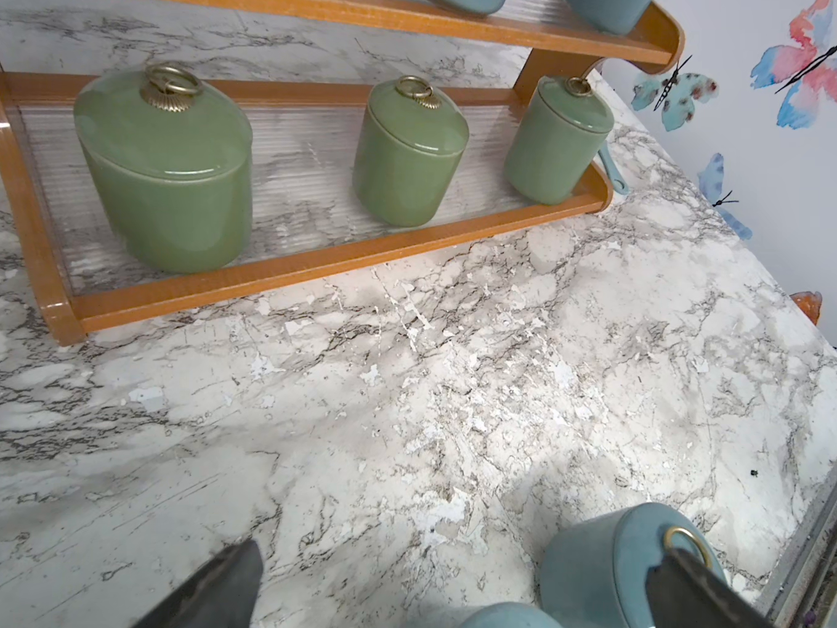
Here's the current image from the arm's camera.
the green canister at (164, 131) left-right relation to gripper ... Left
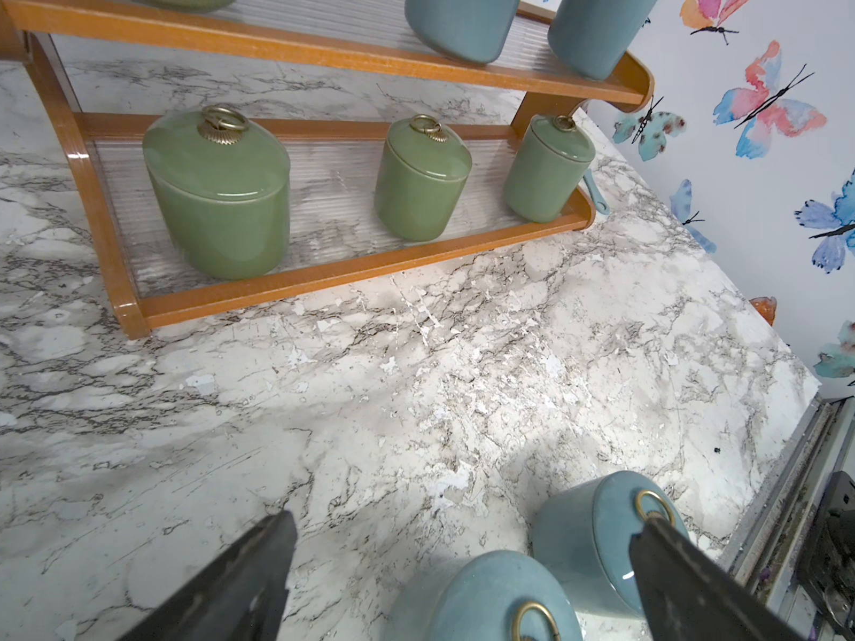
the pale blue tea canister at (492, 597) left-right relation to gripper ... Right
